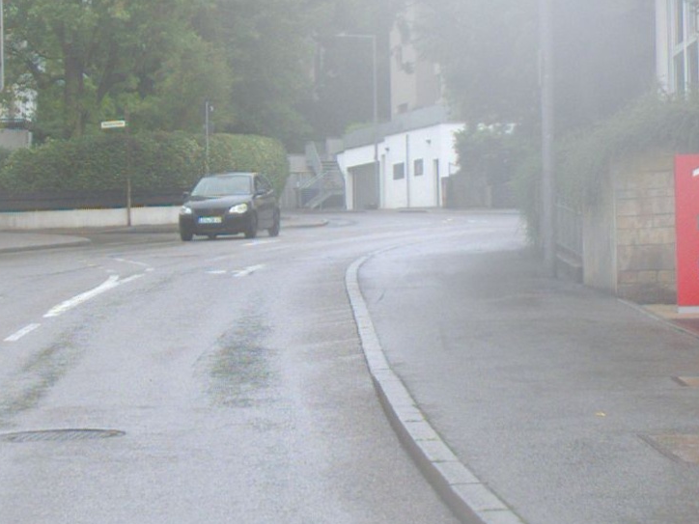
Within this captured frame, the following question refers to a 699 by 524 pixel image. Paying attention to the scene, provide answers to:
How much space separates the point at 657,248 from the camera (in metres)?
32.1

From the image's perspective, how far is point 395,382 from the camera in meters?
22.3

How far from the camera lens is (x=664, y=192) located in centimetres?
3196

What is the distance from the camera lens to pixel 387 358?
81.0ft

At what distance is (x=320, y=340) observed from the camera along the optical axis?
27.4 metres

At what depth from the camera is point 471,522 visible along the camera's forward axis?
1378 centimetres

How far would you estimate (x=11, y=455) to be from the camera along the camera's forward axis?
1711 centimetres

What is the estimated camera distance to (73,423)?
19.1m

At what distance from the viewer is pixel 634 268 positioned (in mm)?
33551
